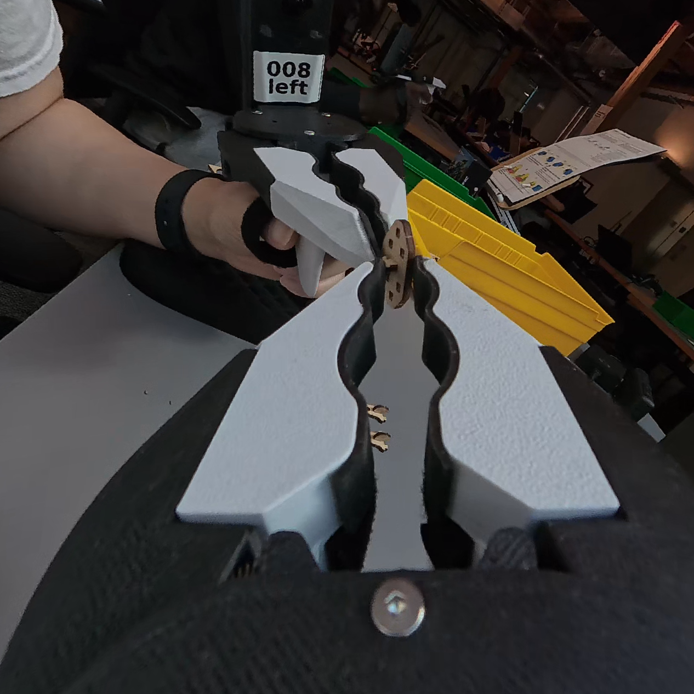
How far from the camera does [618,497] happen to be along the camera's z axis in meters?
0.064

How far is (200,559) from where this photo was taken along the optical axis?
0.213ft

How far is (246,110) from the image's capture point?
242mm

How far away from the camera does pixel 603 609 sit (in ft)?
0.164

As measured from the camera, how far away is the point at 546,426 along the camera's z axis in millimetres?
75

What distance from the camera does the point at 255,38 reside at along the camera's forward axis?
217mm

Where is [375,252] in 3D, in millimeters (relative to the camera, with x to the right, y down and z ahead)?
(12, -35, 157)

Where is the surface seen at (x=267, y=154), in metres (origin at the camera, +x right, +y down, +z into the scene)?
(-0.036, -0.092, 0.205)

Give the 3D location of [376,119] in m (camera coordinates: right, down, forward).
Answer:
(0.074, -0.538, 0.975)

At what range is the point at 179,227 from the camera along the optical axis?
30.7cm

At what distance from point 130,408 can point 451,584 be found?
23.7cm

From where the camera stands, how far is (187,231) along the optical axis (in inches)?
12.07

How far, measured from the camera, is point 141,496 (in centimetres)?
7.4

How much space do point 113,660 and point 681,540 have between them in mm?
70
